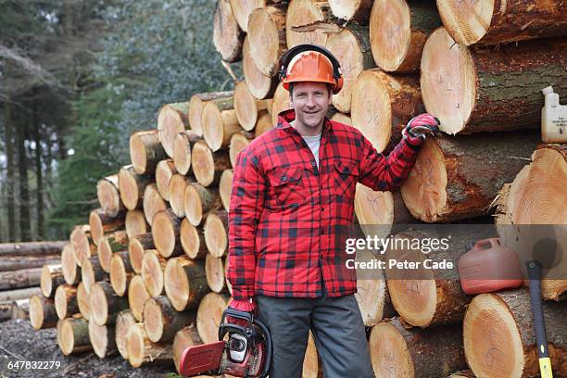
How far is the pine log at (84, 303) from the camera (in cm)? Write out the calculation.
Endpoints: (82, 282), (84, 318)
Physical size ≈ 34.7 cm
Size in the image = √((84 - 82)² + (318 - 282)²) = 36 px
Focal length ≈ 700 px
Depth = focal length × physical size / size in the image = 700 × 34.7 / 36 = 674.7 cm
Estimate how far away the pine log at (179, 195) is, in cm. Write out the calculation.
Endpoints: (186, 176), (177, 217)
Physical size ≈ 33.1 cm
Size in the image = √((186 - 177)² + (217 - 176)²) = 42 px
Depth = focal length × physical size / size in the image = 700 × 33.1 / 42 = 551.7 cm
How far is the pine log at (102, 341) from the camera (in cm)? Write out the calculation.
Endpoints: (96, 323), (100, 358)
Physical size ≈ 32.3 cm
Size in the image = √((100 - 96)² + (358 - 323)²) = 35 px
Depth = focal length × physical size / size in the image = 700 × 32.3 / 35 = 646.0 cm
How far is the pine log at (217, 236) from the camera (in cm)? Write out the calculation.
Endpoints: (215, 210), (217, 257)
Physical size ≈ 34.6 cm
Size in the image = √((217 - 215)² + (257 - 210)²) = 47 px
Depth = focal length × physical size / size in the image = 700 × 34.6 / 47 = 515.3 cm
